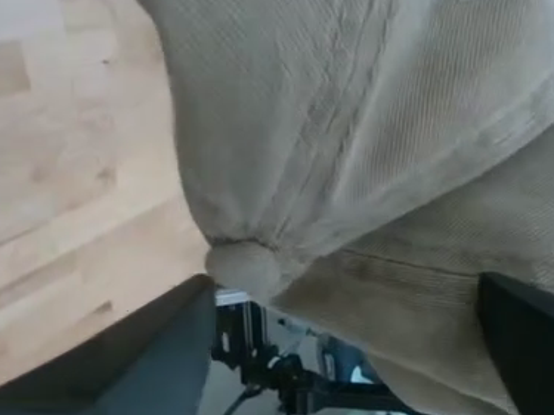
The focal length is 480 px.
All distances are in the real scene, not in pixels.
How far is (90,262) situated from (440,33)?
1.864 feet

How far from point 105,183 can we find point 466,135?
21.31 inches

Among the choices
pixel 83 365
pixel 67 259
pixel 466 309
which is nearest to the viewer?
pixel 83 365

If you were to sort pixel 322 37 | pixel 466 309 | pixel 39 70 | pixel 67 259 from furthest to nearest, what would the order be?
pixel 67 259 → pixel 39 70 → pixel 466 309 → pixel 322 37

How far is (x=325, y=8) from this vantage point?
89mm

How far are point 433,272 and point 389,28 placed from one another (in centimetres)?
5.7

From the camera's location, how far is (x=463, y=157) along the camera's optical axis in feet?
0.332

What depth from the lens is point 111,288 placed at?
62.8 centimetres

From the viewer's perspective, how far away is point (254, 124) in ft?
0.313

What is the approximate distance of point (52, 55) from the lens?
49.1 cm

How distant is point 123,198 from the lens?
0.612 m

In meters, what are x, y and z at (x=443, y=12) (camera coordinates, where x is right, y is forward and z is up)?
(0.034, 0.095, 0.040)

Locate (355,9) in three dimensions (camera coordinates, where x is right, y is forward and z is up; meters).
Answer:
(0.015, 0.089, 0.037)

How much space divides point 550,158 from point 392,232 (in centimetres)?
3.9

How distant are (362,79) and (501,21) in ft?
0.104

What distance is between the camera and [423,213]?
0.112 metres

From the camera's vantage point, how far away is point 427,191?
10.5cm

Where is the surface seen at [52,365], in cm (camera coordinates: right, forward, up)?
(-3.1, 6.8, -2.2)

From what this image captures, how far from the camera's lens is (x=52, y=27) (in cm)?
48.3

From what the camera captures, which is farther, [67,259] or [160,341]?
[67,259]

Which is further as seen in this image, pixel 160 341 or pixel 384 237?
pixel 384 237

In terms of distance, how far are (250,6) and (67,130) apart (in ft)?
1.611
